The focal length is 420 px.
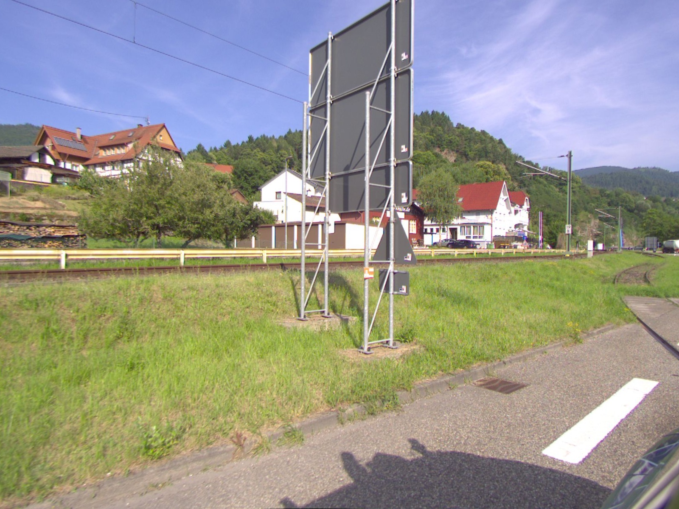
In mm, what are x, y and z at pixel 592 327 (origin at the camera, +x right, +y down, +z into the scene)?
(4823, 1340, 8371)

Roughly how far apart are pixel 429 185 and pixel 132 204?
146ft

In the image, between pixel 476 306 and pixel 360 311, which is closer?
pixel 360 311

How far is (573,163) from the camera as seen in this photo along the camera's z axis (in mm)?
31111

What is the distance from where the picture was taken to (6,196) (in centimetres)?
3395

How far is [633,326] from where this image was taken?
9.11 m

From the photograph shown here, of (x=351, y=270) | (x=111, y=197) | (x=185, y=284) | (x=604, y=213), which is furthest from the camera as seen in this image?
(x=604, y=213)

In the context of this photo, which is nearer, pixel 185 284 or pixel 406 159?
pixel 406 159

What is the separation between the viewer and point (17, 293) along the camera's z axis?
4980 millimetres

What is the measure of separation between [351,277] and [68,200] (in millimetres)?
38035

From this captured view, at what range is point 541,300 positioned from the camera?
10.2m

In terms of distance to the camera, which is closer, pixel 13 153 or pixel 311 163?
pixel 311 163

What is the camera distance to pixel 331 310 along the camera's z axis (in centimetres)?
709

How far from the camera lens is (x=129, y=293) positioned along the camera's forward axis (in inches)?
229

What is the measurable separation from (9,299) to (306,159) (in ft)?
14.2

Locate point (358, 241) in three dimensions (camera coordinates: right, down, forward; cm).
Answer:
(166, -107, 3681)

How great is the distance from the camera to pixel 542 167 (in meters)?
32.2

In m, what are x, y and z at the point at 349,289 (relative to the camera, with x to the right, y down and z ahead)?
(0.20, 0.69, 8.47)

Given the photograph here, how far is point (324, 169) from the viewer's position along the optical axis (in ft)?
23.6

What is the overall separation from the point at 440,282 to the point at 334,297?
10.2 feet

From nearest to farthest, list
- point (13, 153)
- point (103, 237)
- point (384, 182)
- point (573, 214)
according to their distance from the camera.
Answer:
point (384, 182) → point (573, 214) → point (103, 237) → point (13, 153)

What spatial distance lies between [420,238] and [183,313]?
58.5m

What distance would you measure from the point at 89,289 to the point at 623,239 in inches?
3260
